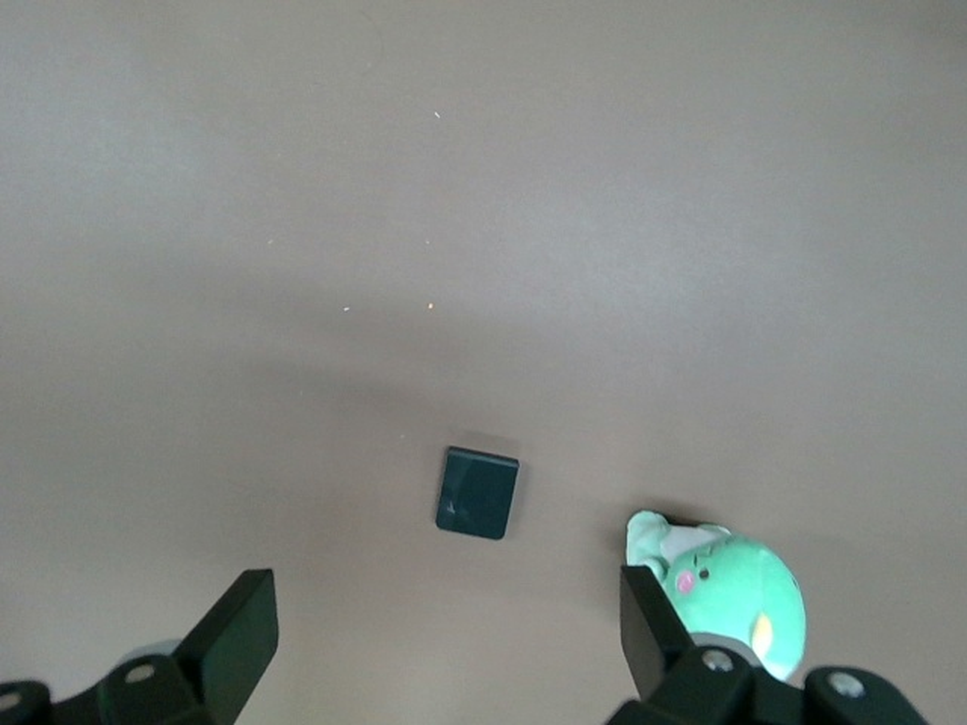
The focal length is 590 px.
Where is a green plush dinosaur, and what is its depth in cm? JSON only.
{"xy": [733, 591], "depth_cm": 41.9}
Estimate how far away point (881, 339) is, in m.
0.549
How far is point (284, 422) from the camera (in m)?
0.597
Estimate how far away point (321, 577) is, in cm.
61.8
